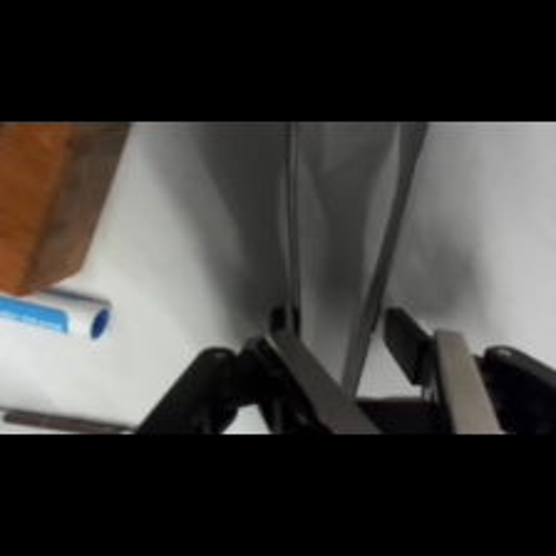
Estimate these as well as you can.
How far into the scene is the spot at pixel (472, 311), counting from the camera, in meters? 0.156 m
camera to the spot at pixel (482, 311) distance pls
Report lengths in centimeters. 15.6 cm
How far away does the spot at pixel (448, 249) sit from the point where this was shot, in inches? 5.8 in
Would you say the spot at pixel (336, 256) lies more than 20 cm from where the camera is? No
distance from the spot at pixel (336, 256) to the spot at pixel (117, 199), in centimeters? 11.0 cm
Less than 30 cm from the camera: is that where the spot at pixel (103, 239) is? Yes
